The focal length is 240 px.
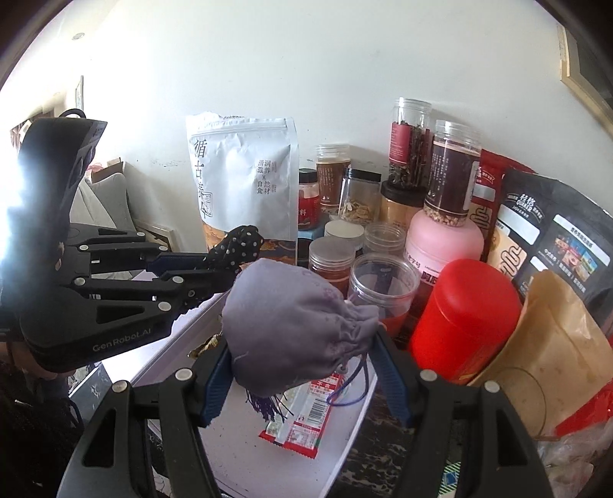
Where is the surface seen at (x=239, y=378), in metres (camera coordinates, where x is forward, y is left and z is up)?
(0.088, 0.027, -0.048)

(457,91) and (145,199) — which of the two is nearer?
(457,91)

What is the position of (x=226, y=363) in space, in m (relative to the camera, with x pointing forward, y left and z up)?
(0.087, 0.032, -0.040)

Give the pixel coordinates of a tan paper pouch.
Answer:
(555, 345)

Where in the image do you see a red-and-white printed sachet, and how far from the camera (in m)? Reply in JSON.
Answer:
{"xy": [302, 418], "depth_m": 0.201}

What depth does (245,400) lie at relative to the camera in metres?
0.24

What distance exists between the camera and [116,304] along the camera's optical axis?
0.09 m

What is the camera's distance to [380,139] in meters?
0.34

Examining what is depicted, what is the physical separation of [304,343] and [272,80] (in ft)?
1.58

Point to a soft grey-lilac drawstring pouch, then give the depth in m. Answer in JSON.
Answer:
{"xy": [290, 330], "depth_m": 0.085}

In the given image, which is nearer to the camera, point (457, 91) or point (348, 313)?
point (348, 313)

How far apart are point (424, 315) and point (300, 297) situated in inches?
7.87

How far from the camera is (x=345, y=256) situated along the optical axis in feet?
0.92

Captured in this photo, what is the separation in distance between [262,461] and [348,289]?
0.762ft

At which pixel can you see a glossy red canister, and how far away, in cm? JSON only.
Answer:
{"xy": [463, 318], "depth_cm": 16.7}

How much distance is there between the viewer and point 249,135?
0.23m

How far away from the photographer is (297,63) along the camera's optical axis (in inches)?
12.57

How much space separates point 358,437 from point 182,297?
0.755ft

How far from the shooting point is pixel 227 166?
0.26 meters

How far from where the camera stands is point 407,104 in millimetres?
253

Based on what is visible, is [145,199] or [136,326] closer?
[136,326]
